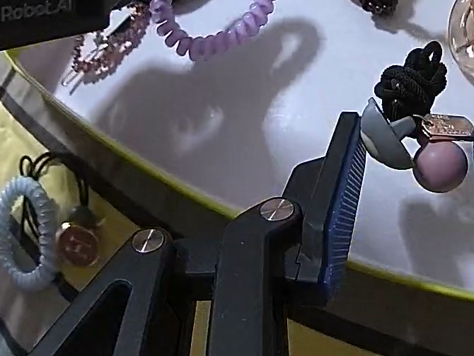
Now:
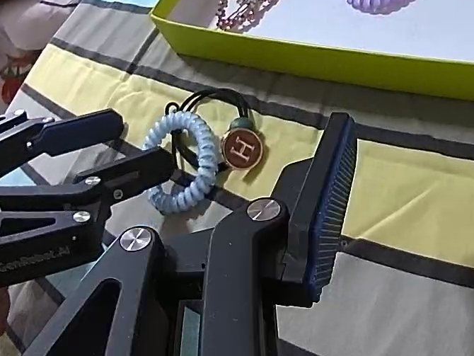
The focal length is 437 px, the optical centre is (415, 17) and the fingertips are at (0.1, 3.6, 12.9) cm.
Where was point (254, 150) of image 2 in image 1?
[91, 248]
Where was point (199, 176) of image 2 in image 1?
[40, 265]
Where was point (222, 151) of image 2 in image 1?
[58, 247]
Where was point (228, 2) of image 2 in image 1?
[84, 40]
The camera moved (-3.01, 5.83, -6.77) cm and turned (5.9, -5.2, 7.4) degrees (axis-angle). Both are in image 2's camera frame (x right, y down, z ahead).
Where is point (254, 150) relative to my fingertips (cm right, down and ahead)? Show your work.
Same point in image 1: (91, 248)
Lens distortion: too large to triangulate
Estimated depth ≈ 18.8 cm
Right of the camera ≈ -7.6 cm
Down from the camera ≈ 6.3 cm
From the fingertips = (right, down, depth) - fingertips = (-7.6, 6.3, 18.8) - (0.1, 3.6, 12.9) = (-7.7, 2.7, 5.9) cm
Is that point where the fingertips would close? no
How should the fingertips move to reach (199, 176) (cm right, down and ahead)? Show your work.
Same point in image 1: (40, 265)
Lens distortion: too large to triangulate
Estimated depth ≈ 17.6 cm
Right of the camera ≈ -10.1 cm
Down from the camera ≈ 7.4 cm
From the fingertips = (right, down, depth) - fingertips = (-10.1, 7.4, 17.6) - (0.1, 3.6, 12.9) = (-10.2, 3.8, 4.7) cm
Is that point where the fingertips would close? no
